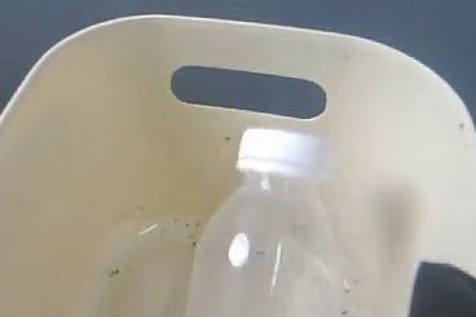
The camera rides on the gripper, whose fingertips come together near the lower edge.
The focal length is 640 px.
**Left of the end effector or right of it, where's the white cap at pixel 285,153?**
Easy: right.

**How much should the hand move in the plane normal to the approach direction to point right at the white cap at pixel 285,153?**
Shift 6.2 cm to the right and 4.5 cm down.

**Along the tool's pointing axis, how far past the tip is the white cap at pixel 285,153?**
Estimated 18.3 cm.

